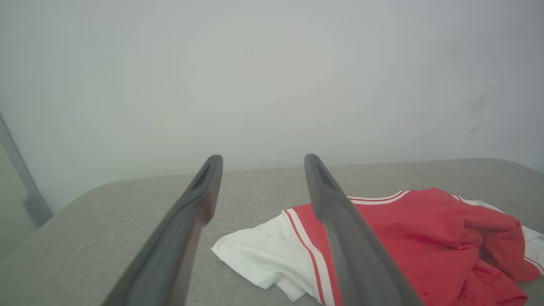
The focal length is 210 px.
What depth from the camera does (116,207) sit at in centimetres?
36.7

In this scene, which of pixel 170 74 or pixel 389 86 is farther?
pixel 389 86

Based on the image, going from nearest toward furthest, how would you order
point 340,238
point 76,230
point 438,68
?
1. point 340,238
2. point 76,230
3. point 438,68

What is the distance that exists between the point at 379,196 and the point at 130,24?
2.171 ft

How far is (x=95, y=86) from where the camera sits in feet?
1.721

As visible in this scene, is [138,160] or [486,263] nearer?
[486,263]

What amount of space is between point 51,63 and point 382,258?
0.769 metres

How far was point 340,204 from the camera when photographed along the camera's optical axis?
0.073 m

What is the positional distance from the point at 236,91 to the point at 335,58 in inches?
10.97

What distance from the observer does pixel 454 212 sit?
234 mm

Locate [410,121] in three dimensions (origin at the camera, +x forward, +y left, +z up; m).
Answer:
(0.644, -0.439, 0.080)

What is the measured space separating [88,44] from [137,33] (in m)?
0.125

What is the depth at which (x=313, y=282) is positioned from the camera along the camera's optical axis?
0.227 metres

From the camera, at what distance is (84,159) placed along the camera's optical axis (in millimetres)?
592

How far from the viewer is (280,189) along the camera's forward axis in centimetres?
40.2

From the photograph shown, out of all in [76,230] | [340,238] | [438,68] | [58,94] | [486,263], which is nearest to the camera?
[340,238]

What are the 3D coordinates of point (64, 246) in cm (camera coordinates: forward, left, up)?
(28.7, 30.2, -14.6)

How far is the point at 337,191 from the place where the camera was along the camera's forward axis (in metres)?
0.079

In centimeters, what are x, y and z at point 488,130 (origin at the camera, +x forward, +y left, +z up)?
(68.5, -75.7, 5.6)

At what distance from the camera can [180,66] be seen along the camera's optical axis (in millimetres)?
527

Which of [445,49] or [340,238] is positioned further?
[445,49]

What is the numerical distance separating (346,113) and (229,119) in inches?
13.41
